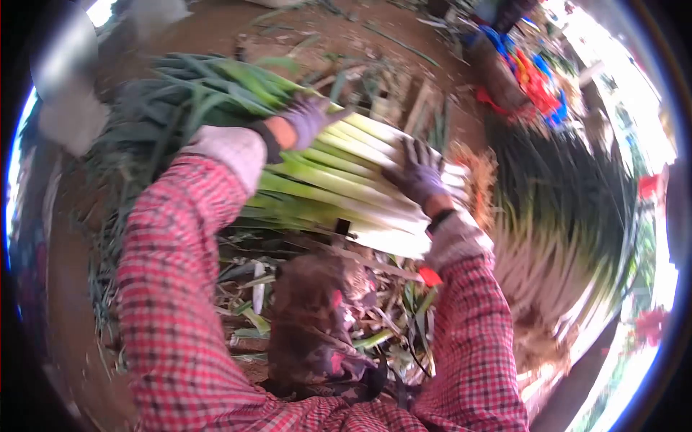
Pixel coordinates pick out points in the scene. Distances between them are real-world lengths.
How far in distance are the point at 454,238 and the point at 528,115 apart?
1.219 meters

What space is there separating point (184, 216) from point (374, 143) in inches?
14.37

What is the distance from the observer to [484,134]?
0.888 metres

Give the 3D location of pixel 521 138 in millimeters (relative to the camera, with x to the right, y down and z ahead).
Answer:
(862, -373, 781)

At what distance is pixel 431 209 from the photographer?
360 mm

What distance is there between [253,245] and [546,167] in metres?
1.231

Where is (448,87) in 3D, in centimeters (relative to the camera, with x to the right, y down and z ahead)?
(55.9, -69.2, 96.4)

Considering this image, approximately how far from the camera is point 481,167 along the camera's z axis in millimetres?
447

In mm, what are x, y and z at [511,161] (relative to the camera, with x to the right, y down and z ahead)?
(784, -255, 810)

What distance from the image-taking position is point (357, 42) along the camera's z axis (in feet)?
3.297

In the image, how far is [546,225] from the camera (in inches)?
23.93

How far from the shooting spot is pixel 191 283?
13.6 cm

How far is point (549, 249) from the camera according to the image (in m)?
0.577

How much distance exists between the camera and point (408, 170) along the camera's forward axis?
431 mm

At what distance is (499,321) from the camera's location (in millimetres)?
199
